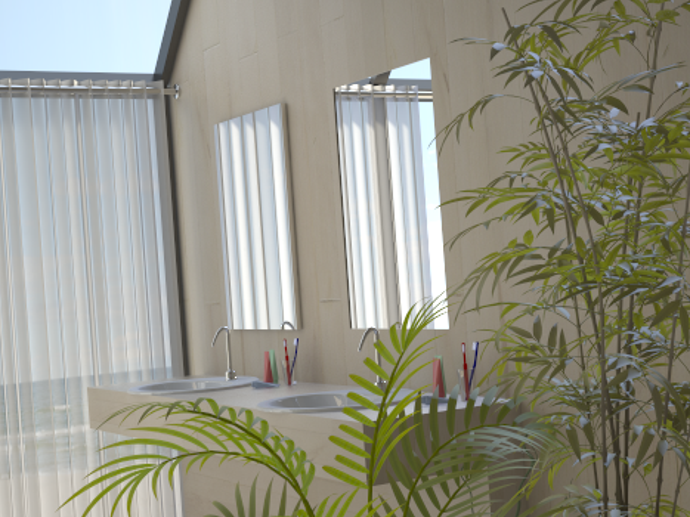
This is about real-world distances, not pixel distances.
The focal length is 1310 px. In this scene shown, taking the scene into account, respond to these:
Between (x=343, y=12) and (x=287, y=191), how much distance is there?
0.77 m

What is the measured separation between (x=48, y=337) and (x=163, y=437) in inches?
41.6

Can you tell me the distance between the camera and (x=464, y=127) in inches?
157

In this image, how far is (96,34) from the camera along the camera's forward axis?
1582 centimetres

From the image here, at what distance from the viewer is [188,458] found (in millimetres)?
5786

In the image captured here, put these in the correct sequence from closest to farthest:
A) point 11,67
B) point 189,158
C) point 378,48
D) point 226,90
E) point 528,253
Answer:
point 528,253, point 378,48, point 226,90, point 189,158, point 11,67

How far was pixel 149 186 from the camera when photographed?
5917mm

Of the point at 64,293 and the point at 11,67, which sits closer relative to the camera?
the point at 64,293

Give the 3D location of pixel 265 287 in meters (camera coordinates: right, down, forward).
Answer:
(-0.32, 0.11, 5.26)

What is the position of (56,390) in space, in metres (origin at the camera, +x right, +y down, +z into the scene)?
(-1.23, 0.57, 5.70)

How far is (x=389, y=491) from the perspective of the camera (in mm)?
4247

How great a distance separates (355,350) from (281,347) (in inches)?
23.9

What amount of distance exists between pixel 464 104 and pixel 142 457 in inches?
78.3

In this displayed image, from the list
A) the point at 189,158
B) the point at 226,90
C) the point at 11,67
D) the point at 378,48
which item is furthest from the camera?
the point at 11,67

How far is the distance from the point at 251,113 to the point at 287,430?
1.72 metres

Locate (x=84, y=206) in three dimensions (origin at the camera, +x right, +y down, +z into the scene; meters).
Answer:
(-1.13, -0.23, 5.81)

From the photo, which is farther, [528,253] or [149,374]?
[149,374]

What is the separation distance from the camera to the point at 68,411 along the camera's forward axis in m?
5.76

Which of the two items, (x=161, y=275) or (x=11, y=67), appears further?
(x=11, y=67)

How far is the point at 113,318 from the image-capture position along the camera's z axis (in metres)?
5.85

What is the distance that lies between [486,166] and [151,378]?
2.49 meters

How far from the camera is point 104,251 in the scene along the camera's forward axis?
5.85 metres

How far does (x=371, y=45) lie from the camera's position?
4452 mm
